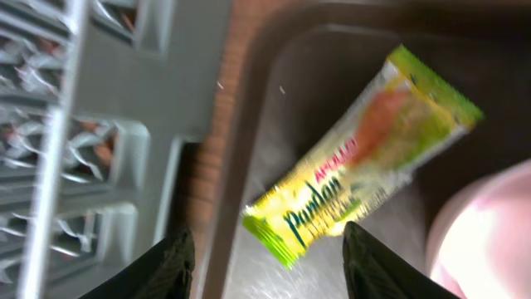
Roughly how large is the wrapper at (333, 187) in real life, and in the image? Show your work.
Actual size ≈ 13.5 cm
Endpoints: (270, 251), (442, 79)
Size in pixels = √((442 − 270)² + (251 − 79)²) = 243 px
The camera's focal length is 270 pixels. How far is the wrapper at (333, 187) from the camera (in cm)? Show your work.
Depth = focal length × actual size ÷ size in pixels = 270 × 13.5 ÷ 243 = 15.0 cm
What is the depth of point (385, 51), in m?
0.158
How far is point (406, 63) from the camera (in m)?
0.147
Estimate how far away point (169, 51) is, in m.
0.137
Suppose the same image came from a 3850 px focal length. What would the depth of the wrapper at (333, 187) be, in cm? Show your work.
Depth = focal length × actual size ÷ size in pixels = 3850 × 13.5 ÷ 243 = 213.9 cm
